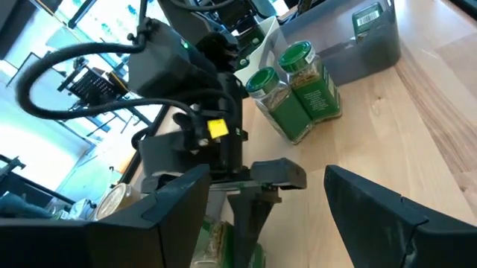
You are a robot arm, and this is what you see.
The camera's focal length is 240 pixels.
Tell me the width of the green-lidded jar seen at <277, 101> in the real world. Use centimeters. The green-lidded jar seen at <277, 101>: about 4.5 centimeters.
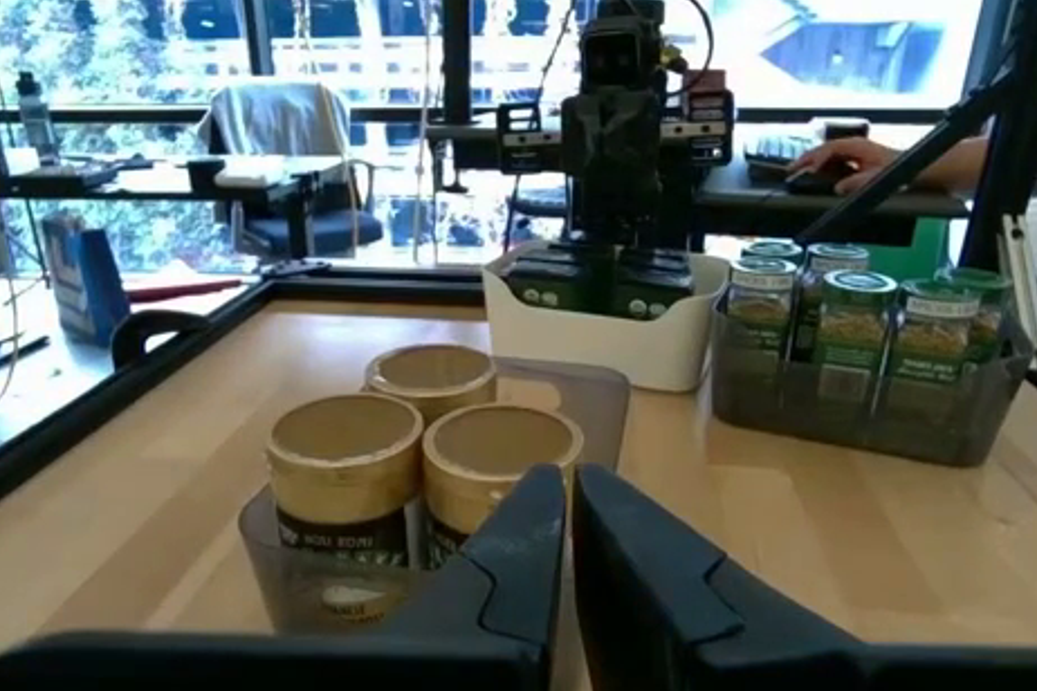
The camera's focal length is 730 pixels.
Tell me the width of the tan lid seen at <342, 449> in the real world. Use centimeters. The tan lid seen at <342, 449>: about 5.2 centimeters.
